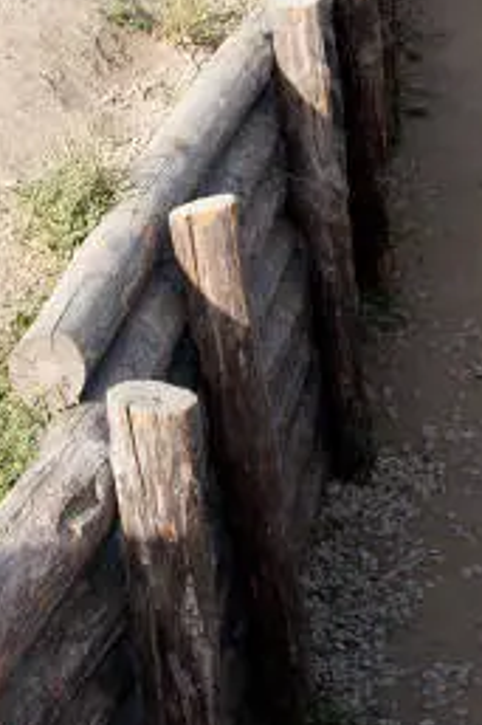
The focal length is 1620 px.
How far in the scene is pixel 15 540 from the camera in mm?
3262

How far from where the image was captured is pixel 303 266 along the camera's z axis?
6.24m

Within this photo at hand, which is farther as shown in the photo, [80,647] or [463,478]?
[463,478]

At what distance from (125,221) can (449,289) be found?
11.4 feet

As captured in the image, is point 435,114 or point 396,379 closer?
point 396,379

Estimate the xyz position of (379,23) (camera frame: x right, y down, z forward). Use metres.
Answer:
(0.67, -1.63, 7.75)

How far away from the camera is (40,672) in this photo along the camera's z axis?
337cm

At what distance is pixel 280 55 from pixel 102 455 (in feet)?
8.98

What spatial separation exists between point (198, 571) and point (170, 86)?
13.3ft

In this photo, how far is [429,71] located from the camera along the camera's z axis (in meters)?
9.89

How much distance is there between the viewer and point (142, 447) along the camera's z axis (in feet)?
11.6

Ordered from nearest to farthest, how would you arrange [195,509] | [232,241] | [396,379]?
[195,509] → [232,241] → [396,379]

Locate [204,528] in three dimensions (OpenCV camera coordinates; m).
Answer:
(-0.08, 0.38, 3.77)

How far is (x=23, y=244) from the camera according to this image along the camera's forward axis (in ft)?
19.4

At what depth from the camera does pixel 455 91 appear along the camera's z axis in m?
9.55

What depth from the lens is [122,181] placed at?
228 inches

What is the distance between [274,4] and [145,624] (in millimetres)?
2991

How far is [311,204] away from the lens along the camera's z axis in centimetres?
610

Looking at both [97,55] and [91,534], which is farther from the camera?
[97,55]

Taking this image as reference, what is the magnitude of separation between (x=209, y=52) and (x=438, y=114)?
1.92m

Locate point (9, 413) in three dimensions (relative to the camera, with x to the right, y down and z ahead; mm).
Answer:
(-654, 141, 4658)

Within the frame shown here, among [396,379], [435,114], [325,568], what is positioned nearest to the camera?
[325,568]

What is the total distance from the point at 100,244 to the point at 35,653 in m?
1.28
